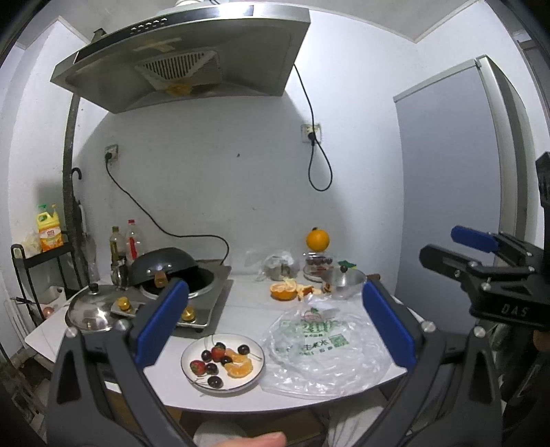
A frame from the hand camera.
When you look at this photo, can you tell me which of the two, the point at <388, 374> or the point at <292, 264>, is positioned farther away from the camera that took it? the point at <292, 264>
delta depth the point at <101, 210> vs the point at <374, 290>? approx. 73.9 centimetres
Relative to the camera, is the point at <109, 282> nearer than the point at <415, 169>? (yes/no) no
distance camera the point at <150, 123> approx. 81.8 centimetres
